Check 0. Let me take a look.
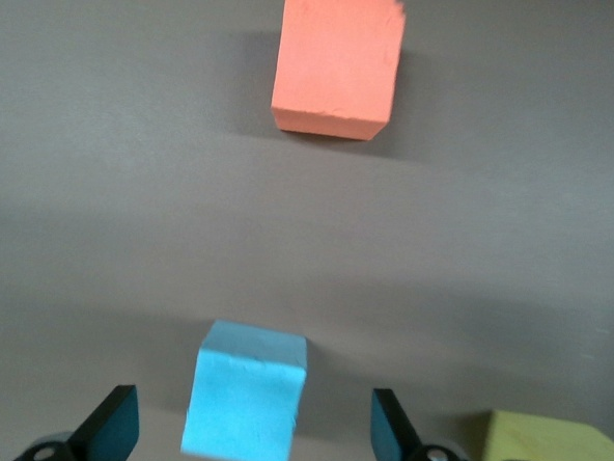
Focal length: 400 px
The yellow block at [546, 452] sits 18.3 centimeters from the gripper's fingertips.
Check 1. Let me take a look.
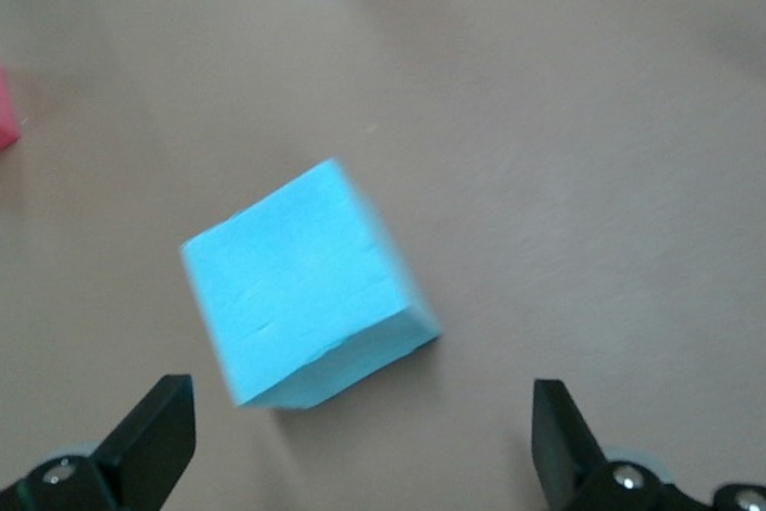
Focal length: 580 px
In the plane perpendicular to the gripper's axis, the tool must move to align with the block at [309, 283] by 2.0 centimeters left and 2.5 centimeters up.
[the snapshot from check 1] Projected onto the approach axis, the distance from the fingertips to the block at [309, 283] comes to 2.1 centimeters.
